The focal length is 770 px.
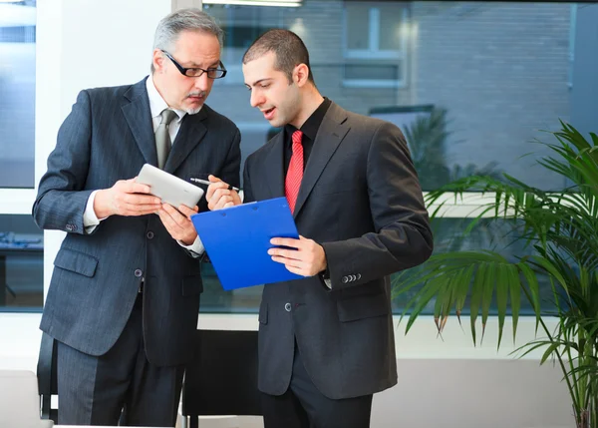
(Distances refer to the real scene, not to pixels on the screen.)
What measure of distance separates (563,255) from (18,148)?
10.1 feet

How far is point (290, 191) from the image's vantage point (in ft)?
7.87

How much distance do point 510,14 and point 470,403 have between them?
2136 millimetres

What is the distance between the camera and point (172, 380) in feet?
8.23

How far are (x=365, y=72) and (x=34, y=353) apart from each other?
233 cm

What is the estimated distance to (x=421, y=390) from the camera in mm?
4090

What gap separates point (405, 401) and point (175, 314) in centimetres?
196

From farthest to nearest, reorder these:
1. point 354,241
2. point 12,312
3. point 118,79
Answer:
1. point 12,312
2. point 118,79
3. point 354,241

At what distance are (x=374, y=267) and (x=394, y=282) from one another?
1.99m

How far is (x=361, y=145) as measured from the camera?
2.34 m

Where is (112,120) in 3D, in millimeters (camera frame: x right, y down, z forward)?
(-603, -302, 2490)

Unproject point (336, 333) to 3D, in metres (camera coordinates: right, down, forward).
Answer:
(0.11, 0.36, 2.31)

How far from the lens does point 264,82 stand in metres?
2.41

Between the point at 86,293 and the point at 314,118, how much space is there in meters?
0.91

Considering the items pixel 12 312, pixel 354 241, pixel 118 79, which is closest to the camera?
pixel 354 241

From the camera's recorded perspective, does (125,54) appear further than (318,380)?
Yes

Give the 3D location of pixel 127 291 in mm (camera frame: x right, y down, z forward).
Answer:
(-543, 246, 2438)

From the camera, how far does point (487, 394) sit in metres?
4.12

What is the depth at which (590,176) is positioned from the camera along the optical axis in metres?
2.92

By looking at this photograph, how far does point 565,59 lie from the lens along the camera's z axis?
4344 mm

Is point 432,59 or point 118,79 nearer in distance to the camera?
point 118,79

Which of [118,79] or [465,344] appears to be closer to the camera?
[118,79]

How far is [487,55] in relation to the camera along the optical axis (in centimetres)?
430
